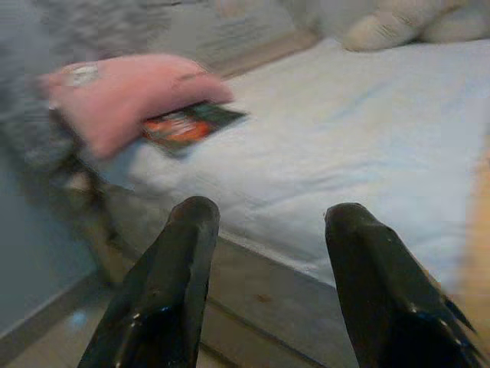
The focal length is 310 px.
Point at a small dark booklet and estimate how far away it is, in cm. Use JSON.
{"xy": [176, 130], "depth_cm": 66.1}
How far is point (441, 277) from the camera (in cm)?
33.0
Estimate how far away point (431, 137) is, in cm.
51.3
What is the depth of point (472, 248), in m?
0.333
